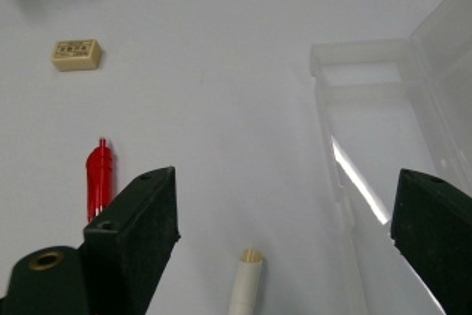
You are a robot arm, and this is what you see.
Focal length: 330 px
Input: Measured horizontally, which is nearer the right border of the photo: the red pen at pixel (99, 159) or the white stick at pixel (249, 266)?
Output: The white stick
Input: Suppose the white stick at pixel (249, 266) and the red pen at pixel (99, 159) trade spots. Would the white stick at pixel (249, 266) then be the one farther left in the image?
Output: Yes
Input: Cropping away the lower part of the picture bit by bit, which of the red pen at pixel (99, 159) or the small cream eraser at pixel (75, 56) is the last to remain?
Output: The small cream eraser
